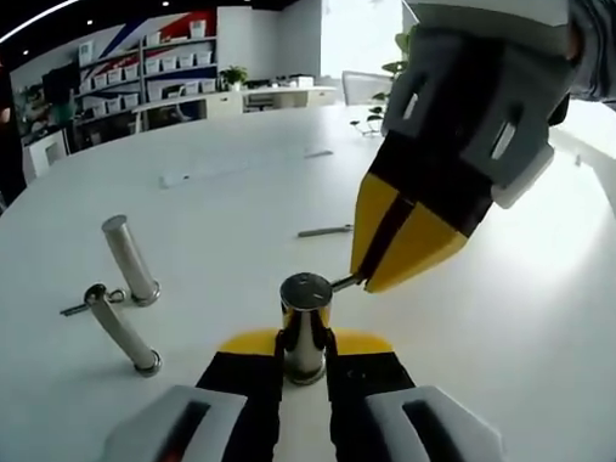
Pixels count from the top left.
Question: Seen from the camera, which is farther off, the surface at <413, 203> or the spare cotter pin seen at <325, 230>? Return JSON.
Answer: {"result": "spare cotter pin seen at <325, 230>"}

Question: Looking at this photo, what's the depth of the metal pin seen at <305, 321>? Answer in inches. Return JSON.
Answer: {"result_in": 3.7}

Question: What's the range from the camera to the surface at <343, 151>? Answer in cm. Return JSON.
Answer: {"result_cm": 46.6}

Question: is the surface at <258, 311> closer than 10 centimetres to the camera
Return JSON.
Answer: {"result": false}

